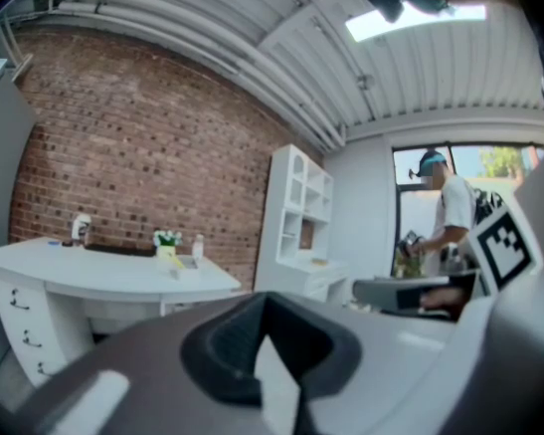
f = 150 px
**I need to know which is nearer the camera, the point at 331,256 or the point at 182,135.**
point at 182,135

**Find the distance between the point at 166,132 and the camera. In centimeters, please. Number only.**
88.0

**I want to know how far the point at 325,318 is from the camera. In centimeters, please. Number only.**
6.3

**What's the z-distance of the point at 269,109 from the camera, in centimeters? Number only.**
160.3

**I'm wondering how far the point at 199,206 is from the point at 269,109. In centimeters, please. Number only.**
143.6

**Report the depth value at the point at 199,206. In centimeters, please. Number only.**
109.3

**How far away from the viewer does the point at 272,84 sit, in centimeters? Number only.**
122.4

